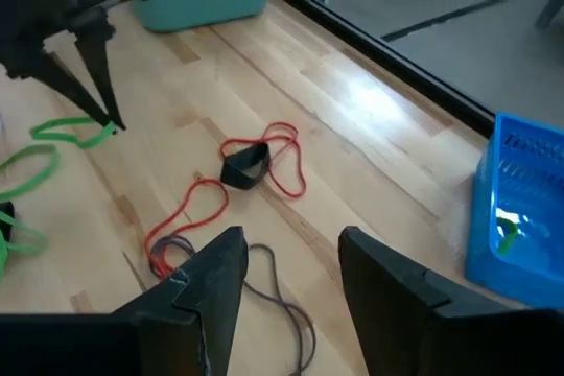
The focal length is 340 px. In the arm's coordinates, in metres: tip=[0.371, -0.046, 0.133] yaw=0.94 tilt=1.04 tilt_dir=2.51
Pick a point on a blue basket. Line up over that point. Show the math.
Blue basket: pixel (537, 181)
Spot straight below the gripper: (278, 351)
Offset right in the image ≈ 0.240 m
Offset up in the image ≈ 0.144 m
Image right, in the arm's axes = (cos(yaw), sin(yaw)) = (cos(0.94), sin(0.94)) = (0.590, 0.808)
Image up, in the arm's axes = (-sin(yaw), cos(yaw)) = (-0.808, 0.590)
Move = offset right * image right + offset up * image up = 0.240 * (0.590, 0.808) + 0.144 * (-0.808, 0.590) = (0.025, 0.279) m
Goal = tip + move = (0.371, -0.046) + (0.025, 0.279) = (0.396, 0.233) m
Length of the move = sqrt(0.025^2 + 0.279^2) = 0.280 m
Lined up to begin with (within 0.02 m)? 0.280 >= 0.02, so no
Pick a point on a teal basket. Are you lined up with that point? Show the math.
Teal basket: pixel (166, 15)
Spot straight below the gripper: (278, 351)
Offset right in the image ≈ -0.137 m
Offset up in the image ≈ 0.378 m
Image right, in the arm's axes = (cos(yaw), sin(yaw)) = (cos(0.94), sin(0.94)) = (0.590, 0.808)
Image up, in the arm's axes = (-sin(yaw), cos(yaw)) = (-0.808, 0.590)
Move = offset right * image right + offset up * image up = -0.137 * (0.590, 0.808) + 0.378 * (-0.808, 0.590) = (-0.386, 0.112) m
Goal = tip + move = (0.371, -0.046) + (-0.386, 0.112) = (-0.015, 0.066) m
Length of the move = sqrt((-0.386)^2 + 0.112^2) = 0.402 m
Lined up (within 0.02 m)? 0.402 >= 0.02, so no
